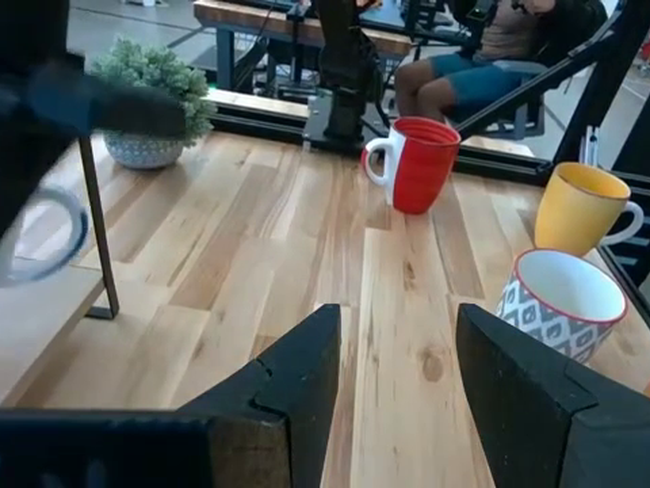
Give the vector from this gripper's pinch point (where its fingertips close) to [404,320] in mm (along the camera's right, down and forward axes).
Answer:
(56, 53, 304)

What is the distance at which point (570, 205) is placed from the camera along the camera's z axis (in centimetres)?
47.7

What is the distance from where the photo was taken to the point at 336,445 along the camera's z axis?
0.31m

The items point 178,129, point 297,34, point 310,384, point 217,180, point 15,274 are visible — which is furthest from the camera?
point 297,34

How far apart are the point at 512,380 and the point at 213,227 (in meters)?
0.46

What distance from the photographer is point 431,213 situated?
22.96 inches

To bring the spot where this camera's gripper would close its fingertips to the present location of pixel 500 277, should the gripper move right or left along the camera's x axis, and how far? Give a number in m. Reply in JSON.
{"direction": "right", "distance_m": 0.181}

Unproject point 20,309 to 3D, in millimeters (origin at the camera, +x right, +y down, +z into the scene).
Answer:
(-206, 45, 316)

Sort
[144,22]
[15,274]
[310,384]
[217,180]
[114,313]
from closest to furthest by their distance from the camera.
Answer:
[310,384]
[15,274]
[114,313]
[217,180]
[144,22]

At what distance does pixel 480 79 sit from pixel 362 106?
153.9 centimetres

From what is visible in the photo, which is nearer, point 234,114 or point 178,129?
point 178,129

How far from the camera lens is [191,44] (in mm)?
3948

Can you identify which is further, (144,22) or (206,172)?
(144,22)

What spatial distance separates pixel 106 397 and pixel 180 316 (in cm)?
8.8

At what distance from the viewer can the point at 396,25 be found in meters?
1.86

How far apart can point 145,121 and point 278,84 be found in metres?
2.95

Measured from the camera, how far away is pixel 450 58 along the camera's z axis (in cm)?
199.7

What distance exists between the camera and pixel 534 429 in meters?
0.07

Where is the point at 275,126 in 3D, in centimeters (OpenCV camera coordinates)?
(-7.7, -18.6, 70.9)

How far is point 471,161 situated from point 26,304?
615mm

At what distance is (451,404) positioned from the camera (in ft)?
1.12

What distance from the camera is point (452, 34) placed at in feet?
6.53

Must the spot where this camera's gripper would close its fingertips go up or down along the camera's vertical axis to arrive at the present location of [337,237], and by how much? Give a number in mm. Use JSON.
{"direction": "up", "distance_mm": 27}

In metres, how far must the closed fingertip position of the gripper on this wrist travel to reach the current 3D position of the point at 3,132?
0.19

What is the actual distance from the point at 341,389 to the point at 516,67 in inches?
79.89

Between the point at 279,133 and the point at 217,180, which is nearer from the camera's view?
the point at 217,180

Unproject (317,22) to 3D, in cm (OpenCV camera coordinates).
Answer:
(-2.5, -82.3, 163.8)
